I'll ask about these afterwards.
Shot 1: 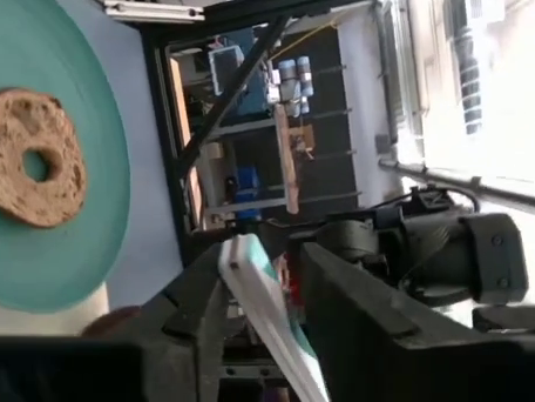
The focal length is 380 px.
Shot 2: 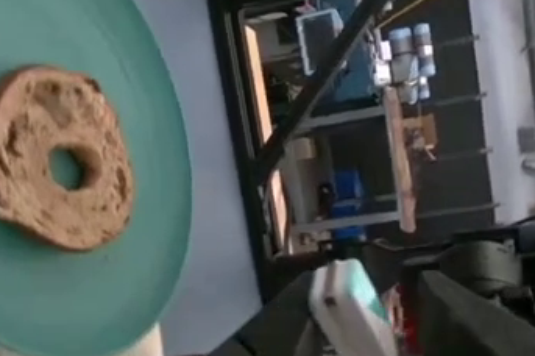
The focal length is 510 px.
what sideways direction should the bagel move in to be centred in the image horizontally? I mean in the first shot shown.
Right.

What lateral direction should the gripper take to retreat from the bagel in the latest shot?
Right.

